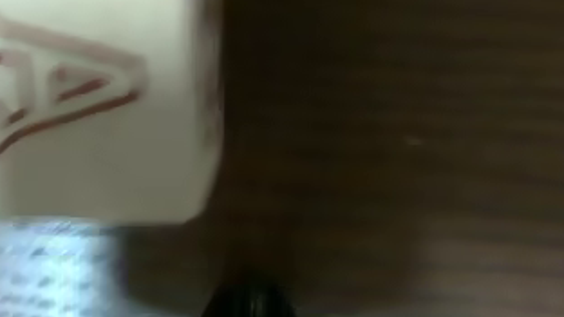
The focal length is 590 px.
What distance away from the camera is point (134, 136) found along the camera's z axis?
0.061m

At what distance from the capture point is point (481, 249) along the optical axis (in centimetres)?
9.8

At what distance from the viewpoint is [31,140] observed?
0.061 m

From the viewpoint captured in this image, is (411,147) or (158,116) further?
(411,147)

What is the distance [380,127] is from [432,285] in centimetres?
2.8

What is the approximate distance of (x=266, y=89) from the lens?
0.294 ft

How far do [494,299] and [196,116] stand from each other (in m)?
0.065

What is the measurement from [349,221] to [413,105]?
0.021m

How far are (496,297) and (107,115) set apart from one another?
0.072 m

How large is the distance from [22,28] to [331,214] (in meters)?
0.056

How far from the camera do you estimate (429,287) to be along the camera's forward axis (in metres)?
0.100

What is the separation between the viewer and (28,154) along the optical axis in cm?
6.1

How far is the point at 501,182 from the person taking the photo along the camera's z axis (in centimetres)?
9.5

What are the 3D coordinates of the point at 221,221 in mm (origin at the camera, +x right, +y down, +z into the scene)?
(-10, 10, 95)

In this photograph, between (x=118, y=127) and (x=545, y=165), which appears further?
(x=545, y=165)

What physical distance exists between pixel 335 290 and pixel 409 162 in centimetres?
2.5

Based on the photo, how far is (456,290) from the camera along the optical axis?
10.0 cm

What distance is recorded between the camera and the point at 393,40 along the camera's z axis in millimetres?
88

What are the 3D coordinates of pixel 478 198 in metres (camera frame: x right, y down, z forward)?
(0.031, 0.006, 0.096)

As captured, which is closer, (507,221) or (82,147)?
(82,147)

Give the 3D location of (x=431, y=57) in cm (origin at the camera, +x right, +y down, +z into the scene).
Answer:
(2.2, -1.5, 8.9)
